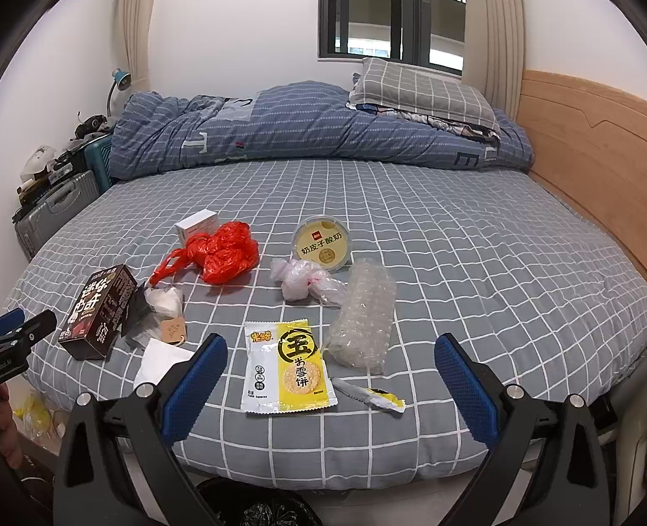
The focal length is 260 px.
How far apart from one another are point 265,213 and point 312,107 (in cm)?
54.1

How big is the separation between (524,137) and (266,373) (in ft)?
4.522

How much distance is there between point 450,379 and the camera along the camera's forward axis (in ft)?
0.289

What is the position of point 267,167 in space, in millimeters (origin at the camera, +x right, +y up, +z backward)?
(-203, 341, -861)

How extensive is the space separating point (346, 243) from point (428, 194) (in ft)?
1.391

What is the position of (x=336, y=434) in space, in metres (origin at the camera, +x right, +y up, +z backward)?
(0.011, -0.161, -0.202)

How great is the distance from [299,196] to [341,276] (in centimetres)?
33.3

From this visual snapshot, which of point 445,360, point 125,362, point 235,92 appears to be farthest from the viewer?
point 235,92

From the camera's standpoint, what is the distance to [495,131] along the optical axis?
79.8 cm

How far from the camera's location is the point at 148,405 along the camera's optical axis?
0.056 meters

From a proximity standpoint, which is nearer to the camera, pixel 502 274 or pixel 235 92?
pixel 502 274

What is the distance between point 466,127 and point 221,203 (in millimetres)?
967

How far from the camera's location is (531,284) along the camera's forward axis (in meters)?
0.336

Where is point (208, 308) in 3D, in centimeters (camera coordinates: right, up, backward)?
(-16.0, -6.3, -32.7)

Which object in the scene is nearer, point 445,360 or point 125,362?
point 445,360

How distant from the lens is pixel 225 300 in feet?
1.120

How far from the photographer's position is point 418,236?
46.6cm

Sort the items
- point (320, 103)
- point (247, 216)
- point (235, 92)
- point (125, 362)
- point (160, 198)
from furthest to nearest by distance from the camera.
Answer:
point (235, 92), point (320, 103), point (160, 198), point (247, 216), point (125, 362)

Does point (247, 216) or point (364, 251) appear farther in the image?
point (247, 216)

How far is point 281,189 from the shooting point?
67.9cm

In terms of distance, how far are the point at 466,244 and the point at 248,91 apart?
1234 millimetres

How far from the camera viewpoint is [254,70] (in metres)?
0.991

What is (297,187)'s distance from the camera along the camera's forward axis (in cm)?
68.6
